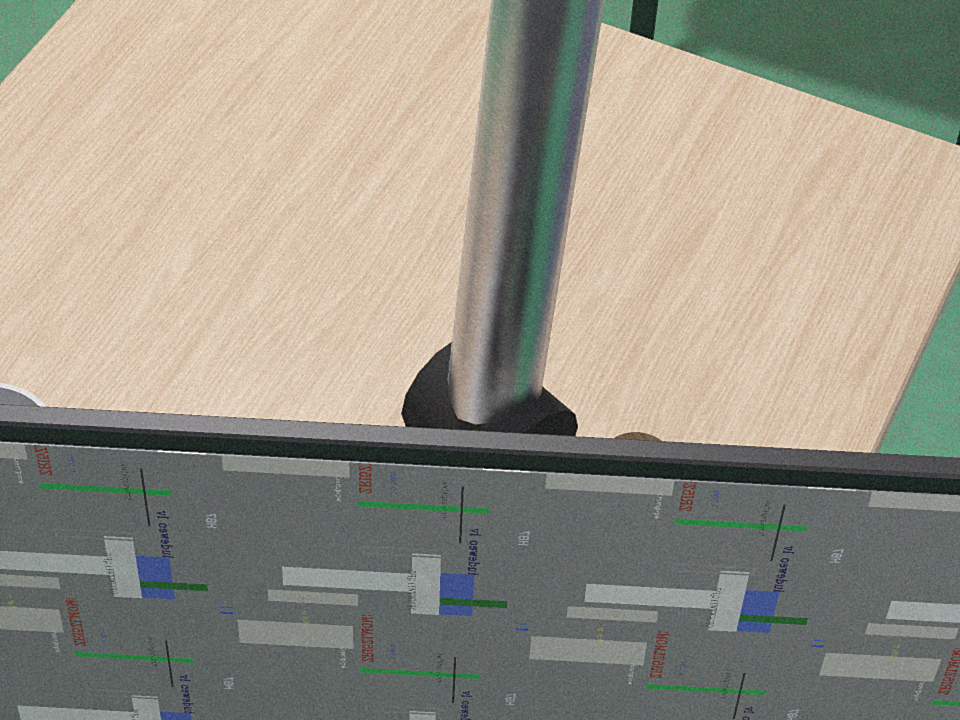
Along the viewing direction, how far away is the surface at (204, 582)? 71.5 cm
Quick sanity check: the surface at (67, 331) more than 290 cm out from the camera? Answer yes or no. no
Depth of the surface at (442, 361) from the viewer? 107.5 cm
